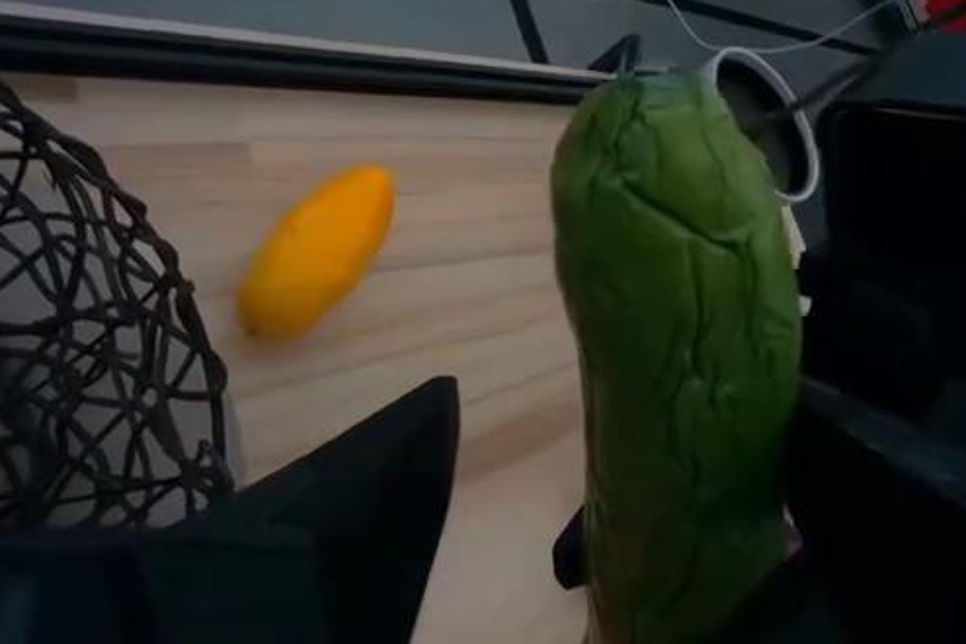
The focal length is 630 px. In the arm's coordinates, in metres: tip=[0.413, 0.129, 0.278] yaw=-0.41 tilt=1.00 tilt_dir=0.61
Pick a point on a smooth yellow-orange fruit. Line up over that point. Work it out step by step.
Smooth yellow-orange fruit: at (324, 242)
Going straight down, the gripper lands at: (618, 408)
Gap right in the image ≈ 0.009 m (measured parallel to the ground, though from here the point appears left of the landing spot)
Gap up in the image ≈ 0.138 m
Image right, in the arm's axes = (cos(yaw), sin(yaw)) = (cos(-0.41), sin(-0.41)) = (0.917, -0.399)
Image up, in the arm's axes = (-sin(yaw), cos(yaw)) = (0.399, 0.917)
Move = gap right · image right + gap up · image up = 0.009 · (0.917, -0.399) + 0.138 · (0.399, 0.917) = (0.063, 0.123) m
New position = tip + move = (0.413, 0.129) + (0.063, 0.123) = (0.476, 0.252) m
Distance to move = √(0.063² + 0.123²) = 0.138 m
Lined up before moving (within 0.02 m)? 0.138 ≥ 0.02, so no
